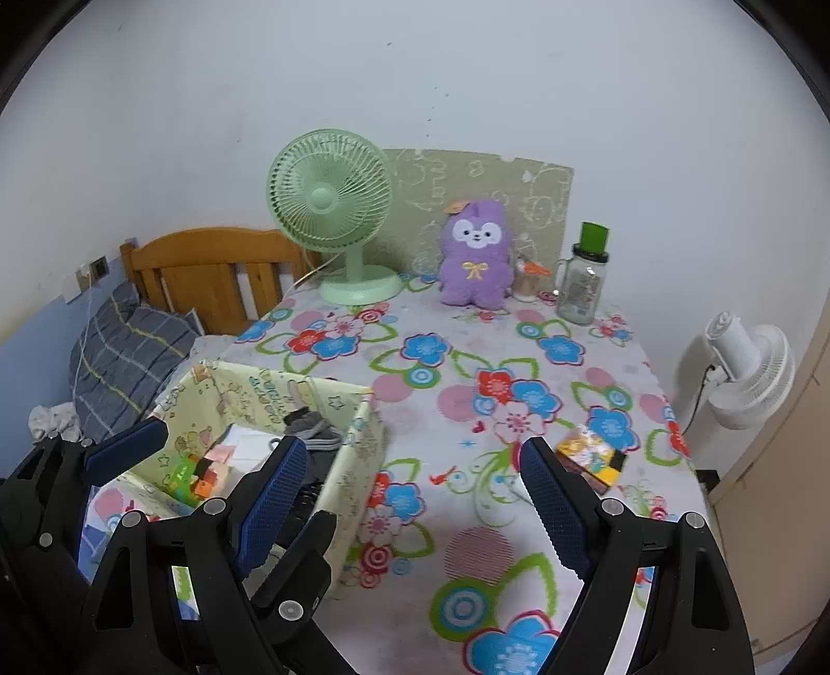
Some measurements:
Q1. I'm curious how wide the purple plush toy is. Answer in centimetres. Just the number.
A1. 12.7

